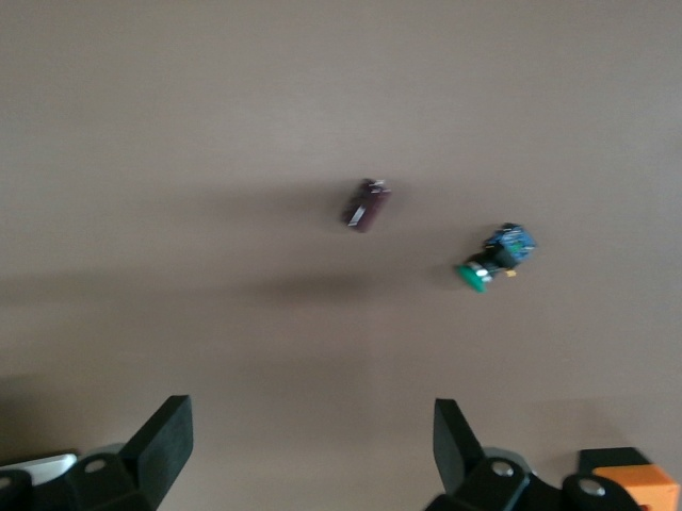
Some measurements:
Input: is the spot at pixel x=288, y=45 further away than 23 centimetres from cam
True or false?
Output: True
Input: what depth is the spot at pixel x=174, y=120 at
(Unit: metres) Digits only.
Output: 0.41
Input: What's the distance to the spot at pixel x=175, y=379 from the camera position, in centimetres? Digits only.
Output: 48
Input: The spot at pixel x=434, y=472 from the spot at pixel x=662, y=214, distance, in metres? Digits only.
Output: 0.41
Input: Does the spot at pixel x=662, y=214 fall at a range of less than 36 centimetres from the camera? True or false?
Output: False
